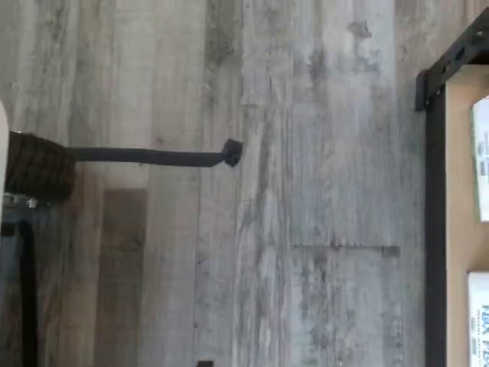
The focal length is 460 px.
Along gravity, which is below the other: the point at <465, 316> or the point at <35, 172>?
the point at <465, 316>

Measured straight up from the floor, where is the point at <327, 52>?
0.0 centimetres

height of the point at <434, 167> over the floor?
4.2 centimetres

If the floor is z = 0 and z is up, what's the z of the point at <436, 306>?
4.4 centimetres

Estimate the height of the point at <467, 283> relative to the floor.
8.0 centimetres

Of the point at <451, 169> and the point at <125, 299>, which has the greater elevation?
the point at <451, 169>

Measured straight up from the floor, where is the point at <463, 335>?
7.9 centimetres

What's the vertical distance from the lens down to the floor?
57.6 centimetres

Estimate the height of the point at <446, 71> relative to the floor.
8.8 centimetres

